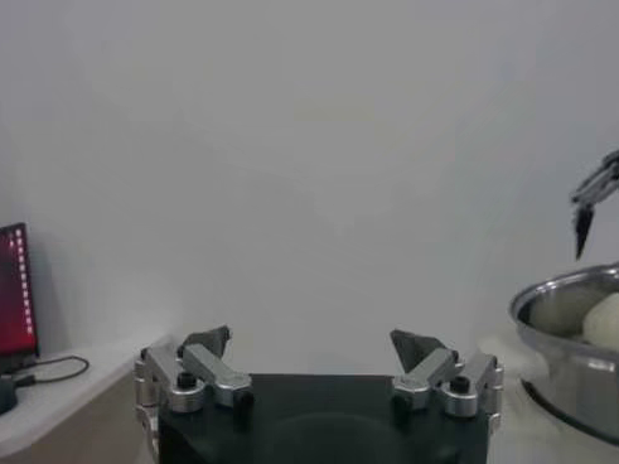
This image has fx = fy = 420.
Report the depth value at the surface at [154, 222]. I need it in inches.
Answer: 29.4 inches.
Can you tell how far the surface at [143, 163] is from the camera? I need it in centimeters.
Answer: 74.2 centimeters.
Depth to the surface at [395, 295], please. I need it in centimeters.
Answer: 68.2 centimeters.
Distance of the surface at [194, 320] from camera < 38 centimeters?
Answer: No.
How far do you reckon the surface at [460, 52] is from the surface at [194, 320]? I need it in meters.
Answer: 0.626 meters.
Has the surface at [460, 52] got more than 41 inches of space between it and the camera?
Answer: No.
